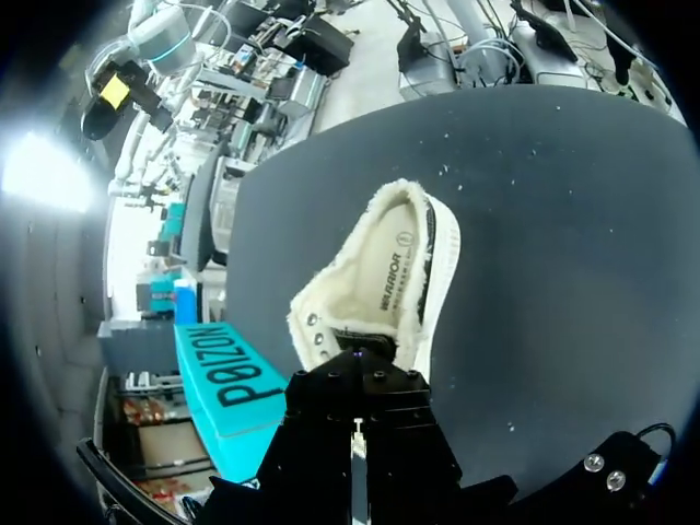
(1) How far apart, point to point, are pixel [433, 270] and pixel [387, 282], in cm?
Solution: My estimate is 3.8 centimeters.
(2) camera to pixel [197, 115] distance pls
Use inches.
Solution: The depth is 92.6 inches.
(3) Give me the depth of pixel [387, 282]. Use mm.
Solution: 175 millimeters or so.
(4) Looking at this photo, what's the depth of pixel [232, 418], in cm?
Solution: Estimated at 21.4 centimeters.
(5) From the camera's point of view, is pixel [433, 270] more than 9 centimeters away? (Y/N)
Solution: Y
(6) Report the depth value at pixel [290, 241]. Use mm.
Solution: Roughly 347 millimeters.
